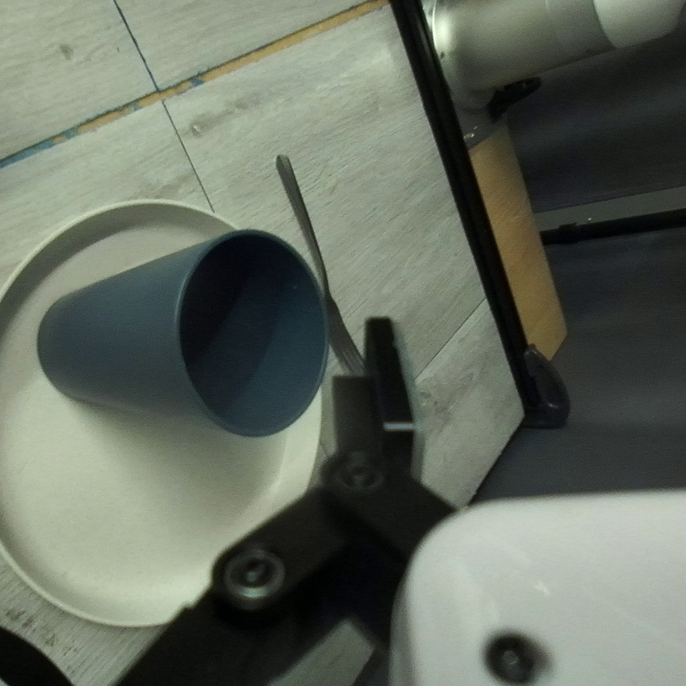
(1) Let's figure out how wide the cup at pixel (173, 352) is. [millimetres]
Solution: approximately 75 millimeters
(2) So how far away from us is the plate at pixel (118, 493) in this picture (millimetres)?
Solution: approximately 410 millimeters
